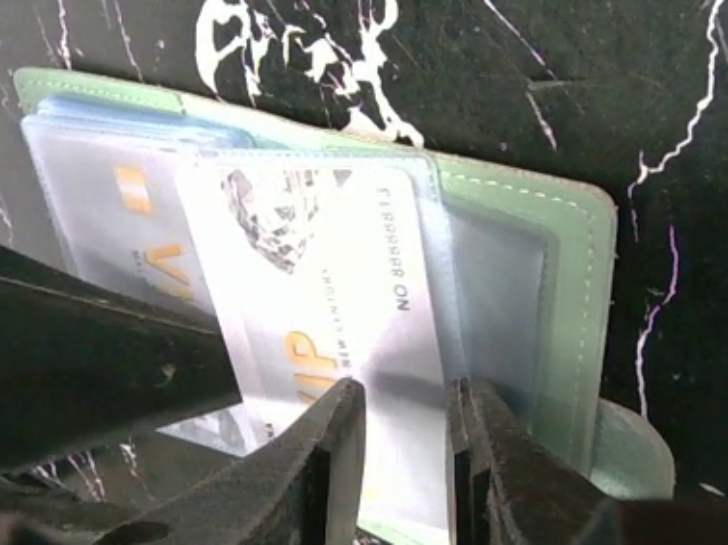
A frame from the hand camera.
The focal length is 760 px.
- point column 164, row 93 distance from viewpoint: 0.175m
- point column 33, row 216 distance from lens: 0.249m
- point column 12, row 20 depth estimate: 0.205m
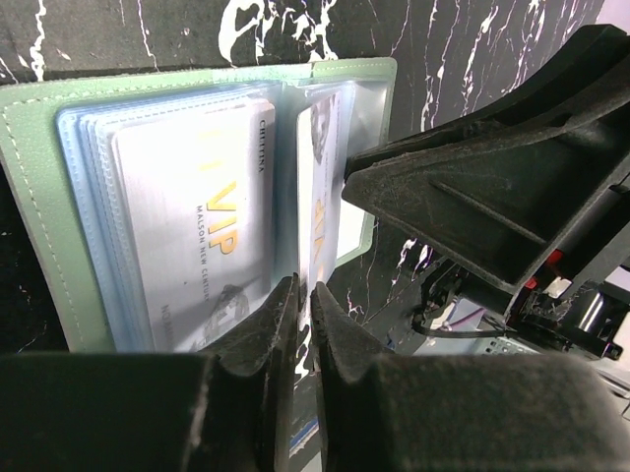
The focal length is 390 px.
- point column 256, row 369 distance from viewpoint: 0.064m
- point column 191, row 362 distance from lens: 0.036m
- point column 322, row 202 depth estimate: 0.169m
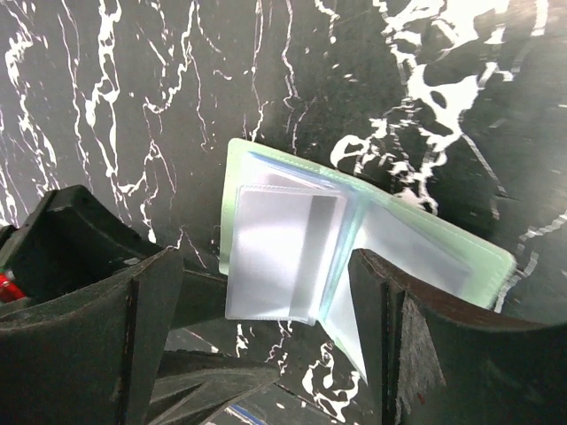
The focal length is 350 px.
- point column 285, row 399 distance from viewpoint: 0.295m
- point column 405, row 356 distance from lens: 0.090m
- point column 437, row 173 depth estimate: 0.162m
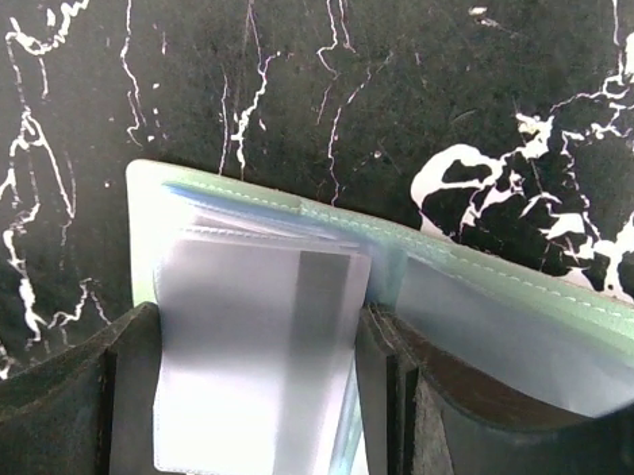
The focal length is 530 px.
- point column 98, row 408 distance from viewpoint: 0.085m
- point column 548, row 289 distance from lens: 0.125m
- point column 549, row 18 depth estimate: 0.108m
